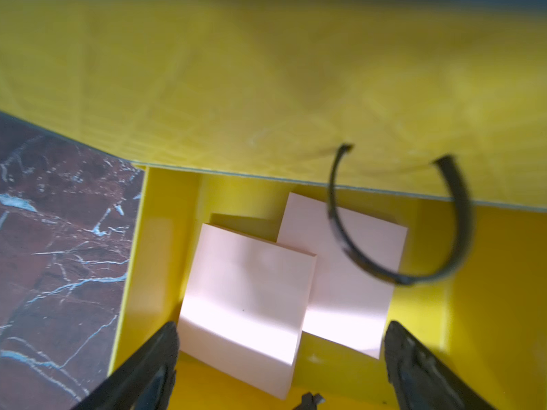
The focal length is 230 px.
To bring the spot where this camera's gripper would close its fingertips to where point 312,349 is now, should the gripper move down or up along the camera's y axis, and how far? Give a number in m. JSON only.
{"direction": "down", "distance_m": 0.041}

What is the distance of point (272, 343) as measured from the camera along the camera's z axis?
0.14 meters

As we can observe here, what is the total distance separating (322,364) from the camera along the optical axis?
153mm

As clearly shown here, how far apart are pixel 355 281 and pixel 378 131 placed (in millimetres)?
120

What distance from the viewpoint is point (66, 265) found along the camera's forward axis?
17.8cm

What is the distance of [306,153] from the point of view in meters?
0.06

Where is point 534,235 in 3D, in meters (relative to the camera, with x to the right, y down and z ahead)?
(0.118, 0.013, 0.100)

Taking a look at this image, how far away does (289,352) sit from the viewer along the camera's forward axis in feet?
0.44

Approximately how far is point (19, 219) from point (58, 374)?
0.11 m

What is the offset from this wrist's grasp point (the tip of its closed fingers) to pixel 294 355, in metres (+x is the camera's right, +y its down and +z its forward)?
(0.009, 0.031, 0.037)

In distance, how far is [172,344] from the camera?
0.09 m

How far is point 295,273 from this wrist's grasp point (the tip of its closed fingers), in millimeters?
47

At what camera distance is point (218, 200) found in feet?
0.55

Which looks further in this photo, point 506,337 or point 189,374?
point 189,374

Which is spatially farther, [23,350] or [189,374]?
[23,350]

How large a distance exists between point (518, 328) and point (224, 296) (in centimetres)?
14.8

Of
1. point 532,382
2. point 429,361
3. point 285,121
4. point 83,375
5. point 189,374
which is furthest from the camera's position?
point 83,375

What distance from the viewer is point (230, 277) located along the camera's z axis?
0.14 metres

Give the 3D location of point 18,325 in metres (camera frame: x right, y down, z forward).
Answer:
(-0.188, 0.083, 0.177)

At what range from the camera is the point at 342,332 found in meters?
0.14

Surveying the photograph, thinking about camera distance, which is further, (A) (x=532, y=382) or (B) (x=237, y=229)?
(B) (x=237, y=229)

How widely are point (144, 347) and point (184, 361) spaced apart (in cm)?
8.6

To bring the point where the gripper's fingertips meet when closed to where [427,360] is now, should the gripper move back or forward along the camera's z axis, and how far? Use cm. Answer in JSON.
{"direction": "back", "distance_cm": 2.5}

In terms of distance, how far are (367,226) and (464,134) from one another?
111 millimetres

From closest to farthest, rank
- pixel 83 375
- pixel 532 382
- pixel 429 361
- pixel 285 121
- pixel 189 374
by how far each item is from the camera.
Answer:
pixel 285 121 < pixel 429 361 < pixel 532 382 < pixel 189 374 < pixel 83 375

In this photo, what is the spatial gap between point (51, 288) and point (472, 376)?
282mm

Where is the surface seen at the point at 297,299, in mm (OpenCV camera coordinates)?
(15, 52, 138)
